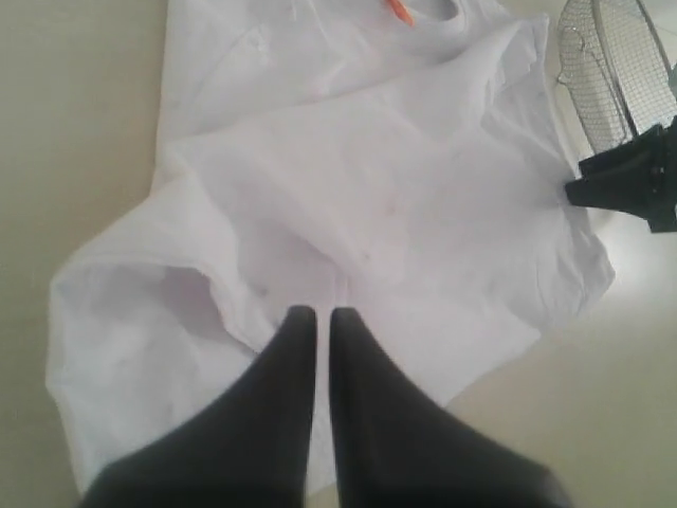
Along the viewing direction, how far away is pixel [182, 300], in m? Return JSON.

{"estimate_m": 0.224}

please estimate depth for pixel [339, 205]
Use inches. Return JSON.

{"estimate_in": 11.8}

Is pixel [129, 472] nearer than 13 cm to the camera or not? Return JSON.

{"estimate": true}

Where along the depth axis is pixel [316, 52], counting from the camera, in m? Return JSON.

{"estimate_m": 0.313}

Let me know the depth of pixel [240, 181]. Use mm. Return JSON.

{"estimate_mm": 259}

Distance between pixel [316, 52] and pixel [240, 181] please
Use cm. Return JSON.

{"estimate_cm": 10.5}

